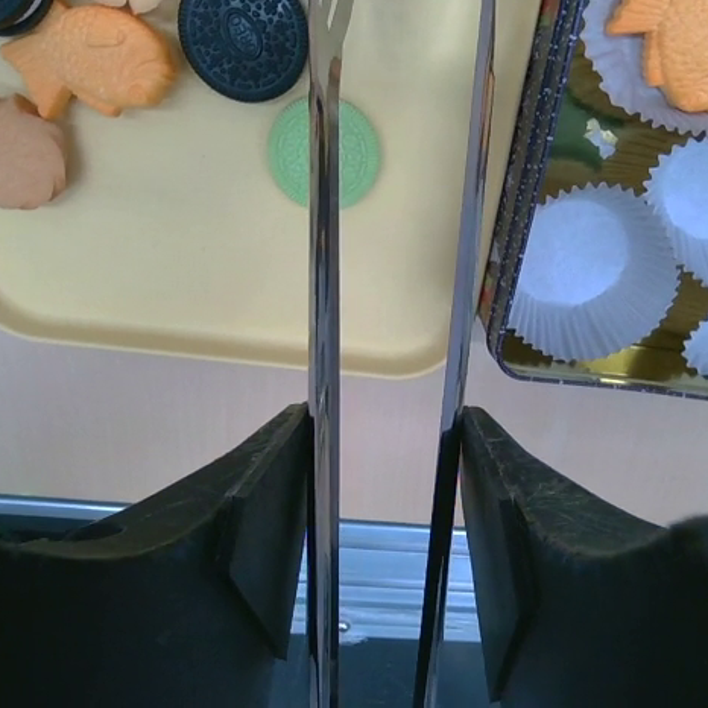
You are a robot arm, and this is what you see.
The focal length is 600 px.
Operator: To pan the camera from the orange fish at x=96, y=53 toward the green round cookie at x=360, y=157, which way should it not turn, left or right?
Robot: Left.
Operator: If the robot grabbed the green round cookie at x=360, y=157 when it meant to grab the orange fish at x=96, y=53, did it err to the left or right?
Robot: Right.
